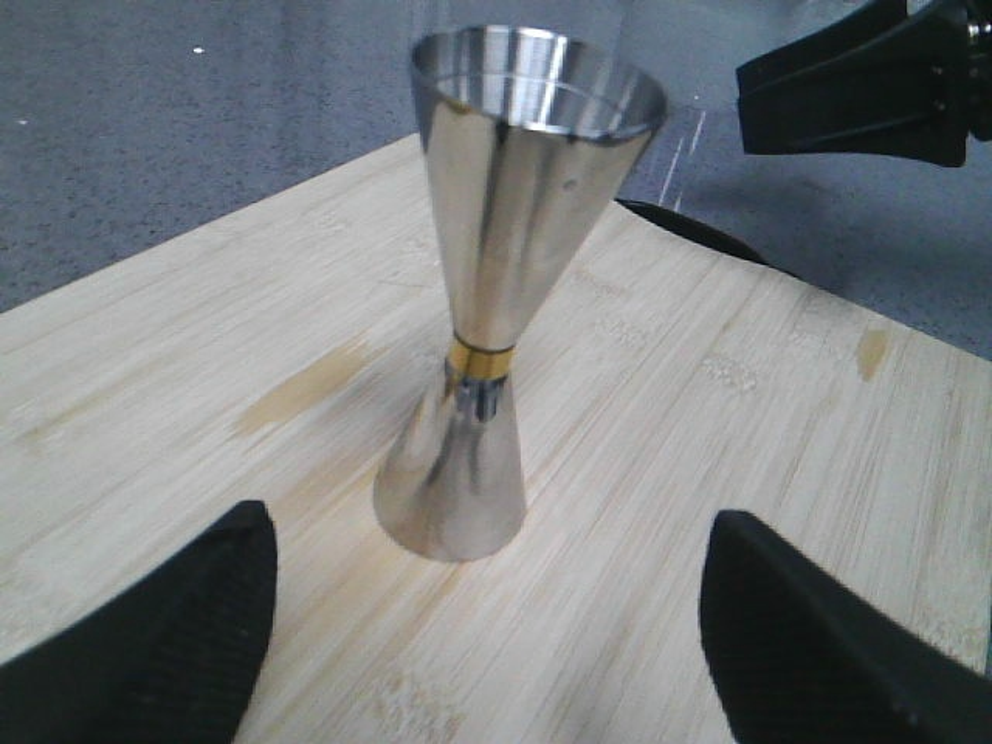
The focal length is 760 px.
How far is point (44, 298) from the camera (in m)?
0.239
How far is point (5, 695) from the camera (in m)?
0.065
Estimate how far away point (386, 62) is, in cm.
49.2
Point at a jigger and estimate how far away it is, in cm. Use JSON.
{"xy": [496, 296], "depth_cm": 14.9}
